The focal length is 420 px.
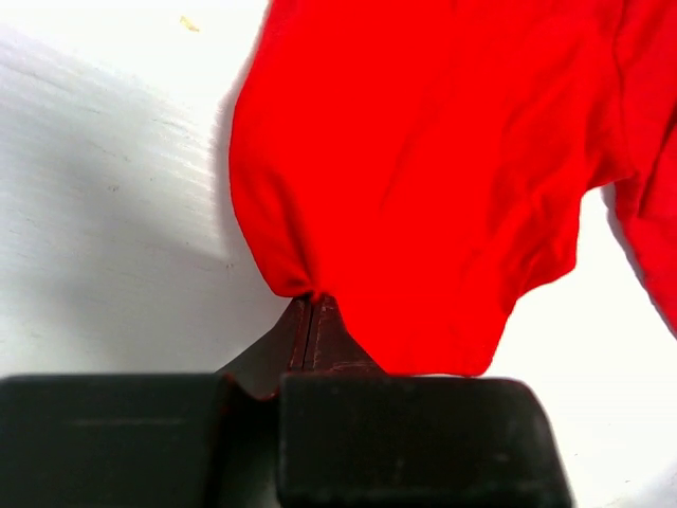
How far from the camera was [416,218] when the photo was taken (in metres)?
0.17

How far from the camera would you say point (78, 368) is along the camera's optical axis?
0.16 meters

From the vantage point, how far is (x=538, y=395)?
264 millimetres

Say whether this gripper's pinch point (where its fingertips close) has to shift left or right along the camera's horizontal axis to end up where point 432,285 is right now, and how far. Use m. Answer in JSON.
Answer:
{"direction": "right", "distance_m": 0.051}

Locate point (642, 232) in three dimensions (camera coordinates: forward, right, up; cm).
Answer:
(21.5, 16.4, 1.3)

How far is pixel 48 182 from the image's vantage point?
127 mm

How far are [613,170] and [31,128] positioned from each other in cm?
22.4

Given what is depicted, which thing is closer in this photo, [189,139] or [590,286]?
[189,139]

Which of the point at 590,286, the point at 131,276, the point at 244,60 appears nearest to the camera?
the point at 244,60

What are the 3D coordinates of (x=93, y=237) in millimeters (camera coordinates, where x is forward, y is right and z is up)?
(138, -79, 7)

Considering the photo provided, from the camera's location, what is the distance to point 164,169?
0.14m

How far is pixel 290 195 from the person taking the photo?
143 mm

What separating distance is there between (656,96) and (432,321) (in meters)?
0.14

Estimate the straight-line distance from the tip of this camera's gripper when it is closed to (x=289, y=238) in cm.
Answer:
2.6

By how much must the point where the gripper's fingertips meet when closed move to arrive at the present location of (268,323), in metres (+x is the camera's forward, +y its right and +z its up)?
(0.026, -0.021, -0.011)

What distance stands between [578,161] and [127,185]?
0.18 metres

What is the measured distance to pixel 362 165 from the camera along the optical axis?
15.5 cm

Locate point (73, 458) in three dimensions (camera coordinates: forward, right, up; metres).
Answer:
(0.031, -0.019, -0.015)

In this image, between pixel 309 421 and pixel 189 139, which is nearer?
pixel 309 421

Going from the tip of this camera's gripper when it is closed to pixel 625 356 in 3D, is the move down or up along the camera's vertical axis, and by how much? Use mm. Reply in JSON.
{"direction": "down", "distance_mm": 49}

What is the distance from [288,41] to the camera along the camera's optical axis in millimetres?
128

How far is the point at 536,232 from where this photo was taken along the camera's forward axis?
191mm

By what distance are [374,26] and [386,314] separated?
0.11 metres

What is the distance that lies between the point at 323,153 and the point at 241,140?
29 millimetres

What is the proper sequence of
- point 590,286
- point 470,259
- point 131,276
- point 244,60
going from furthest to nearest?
point 590,286 → point 470,259 → point 131,276 → point 244,60

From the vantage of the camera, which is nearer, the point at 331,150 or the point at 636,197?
the point at 331,150

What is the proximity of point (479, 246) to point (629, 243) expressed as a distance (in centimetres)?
10.0
